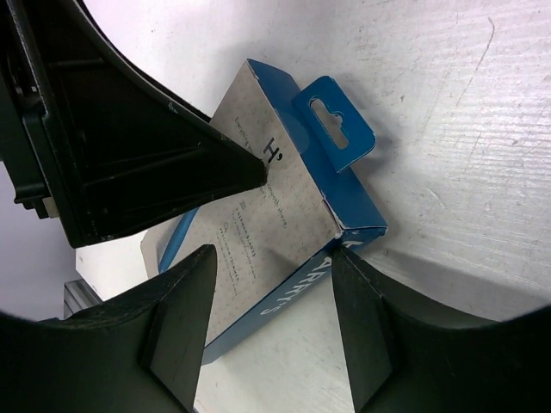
How far to go forward till I'm level with the box at column 274, row 232 in centimeters? Round it. Number only.
Answer:
1
